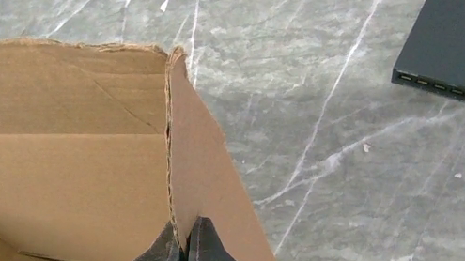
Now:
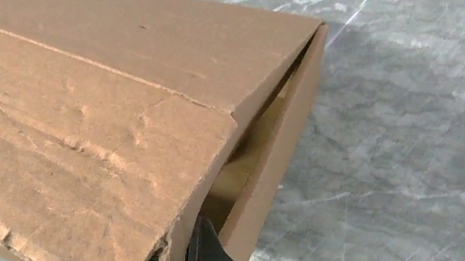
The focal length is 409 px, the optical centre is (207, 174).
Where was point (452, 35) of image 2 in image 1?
[377, 213]
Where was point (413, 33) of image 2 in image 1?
[349, 216]
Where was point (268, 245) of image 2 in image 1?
out of view
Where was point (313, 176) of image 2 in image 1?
out of view
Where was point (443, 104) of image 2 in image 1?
out of view
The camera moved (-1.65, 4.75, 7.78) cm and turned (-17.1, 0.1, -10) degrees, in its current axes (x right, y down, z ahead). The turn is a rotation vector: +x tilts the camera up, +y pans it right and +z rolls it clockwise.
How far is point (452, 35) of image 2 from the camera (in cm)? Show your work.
Same point in image 1: (377, 213)
Lens distortion: small
Without the rotation = (377, 213) rotated by (17.1, -0.1, 10) degrees = (378, 120)
Shift in y = 120 - 35 = 85 px
Pixels from centre = 120 - 174 = -54 px
Depth = (focal length × move down - pixels from centre × move ahead) / shift = (409 × 4.75 - (-54) × 7.78) / 85 = (1942.75 - (-420.12)) / 85 = 2362.87 / 85 = 27.8 cm
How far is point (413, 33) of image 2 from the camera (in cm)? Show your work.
Same point in image 1: (349, 216)
Lens distortion: small
Without the rotation = (349, 216) rotated by (17.1, -0.1, 10) degrees = (350, 118)
Shift in y = 118 - 33 = 85 px
Pixels from centre = 118 - 174 = -56 px
Depth = (focal length × move down - pixels from centre × move ahead) / shift = (409 × 4.75 - (-56) × 7.78) / 85 = (1942.75 - (-435.68)) / 85 = 2378.43 / 85 = 28.0 cm
